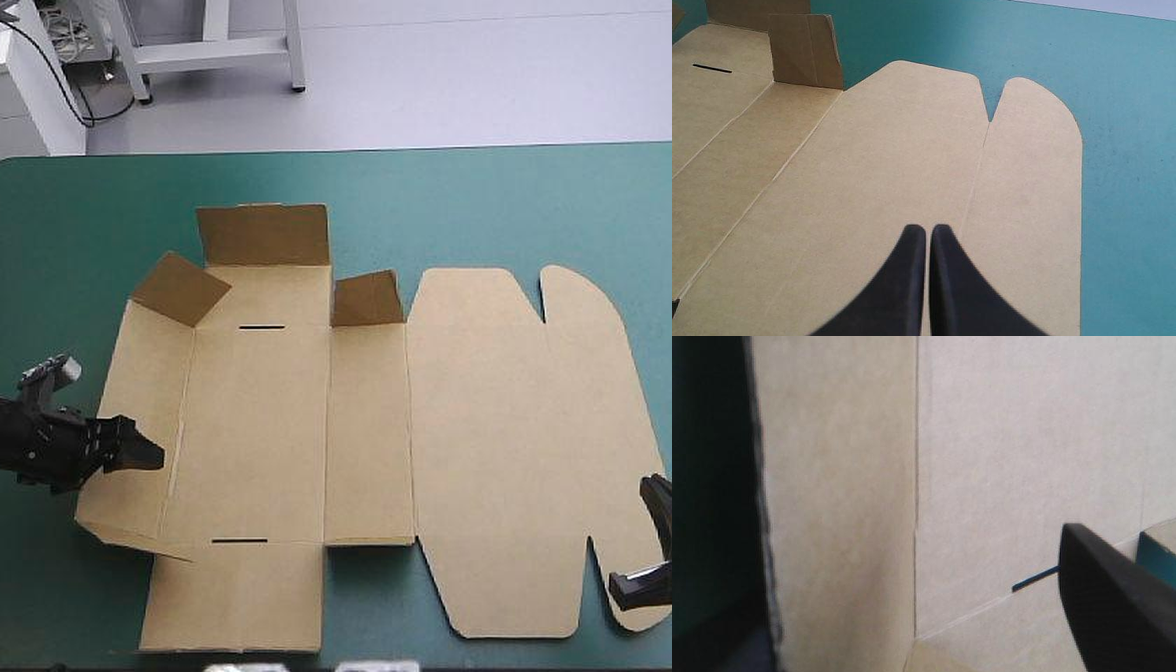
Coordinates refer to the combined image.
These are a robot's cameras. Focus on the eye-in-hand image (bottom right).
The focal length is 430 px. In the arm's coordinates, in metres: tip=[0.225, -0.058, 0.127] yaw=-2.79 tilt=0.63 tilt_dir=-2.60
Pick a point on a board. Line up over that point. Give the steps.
Board: pixel (1018, 433)
Spot straight below the gripper: (861, 499)
Gap right in the image ≈ 0.086 m
Gap up in the image ≈ 0.013 m
Image right, in the arm's axes = (cos(yaw), sin(yaw)) = (cos(-2.79), sin(-2.79)) = (-0.939, -0.344)
Image up, in the arm's axes = (-sin(yaw), cos(yaw)) = (0.344, -0.939)
Move = gap right · image right + gap up · image up = 0.086 · (-0.939, -0.344) + 0.013 · (0.344, -0.939) = (-0.076, -0.042) m
New position = tip + move = (0.225, -0.058) + (-0.076, -0.042) = (0.149, -0.100) m
Distance to move = √((-0.076)² + (-0.042)²) = 0.087 m
Lined up before moving (within 0.02 m)? 0.087 ≥ 0.02, so no
